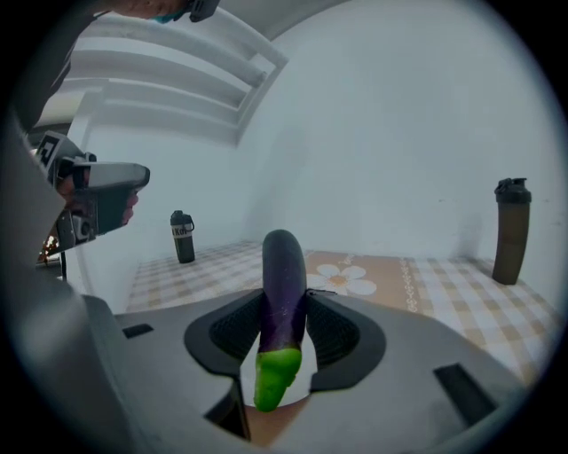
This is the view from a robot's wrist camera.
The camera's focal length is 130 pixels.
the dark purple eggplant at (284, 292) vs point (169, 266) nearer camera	dark purple eggplant at (284, 292)
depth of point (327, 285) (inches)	11
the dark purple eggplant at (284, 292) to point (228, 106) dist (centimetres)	129
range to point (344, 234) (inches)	19
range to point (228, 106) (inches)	32
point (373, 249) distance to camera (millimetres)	409
